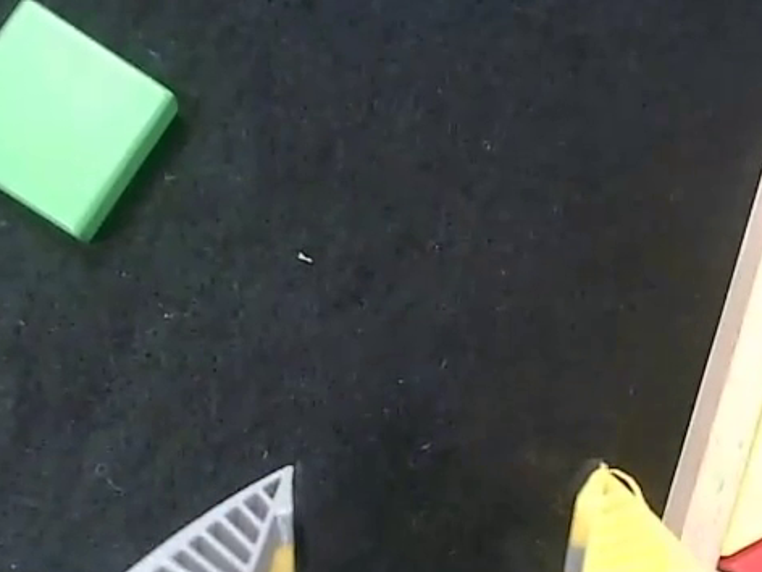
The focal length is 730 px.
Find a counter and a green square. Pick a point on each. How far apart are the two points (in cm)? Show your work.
Counter: at (407, 243), depth: about 16.2 cm
Green square: at (54, 118), depth: about 15.0 cm
Offset in the image plane: about 7.6 cm
Depth offset = 16.2 - 15.0 = 1.2 cm
Total distance = sqrt(offset in the image plane^2 + depth offset^2) = sqrt(7.6^2 + 1.2^2) = 7.7 cm
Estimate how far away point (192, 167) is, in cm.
15.9
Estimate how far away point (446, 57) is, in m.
0.166
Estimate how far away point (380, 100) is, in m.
0.164
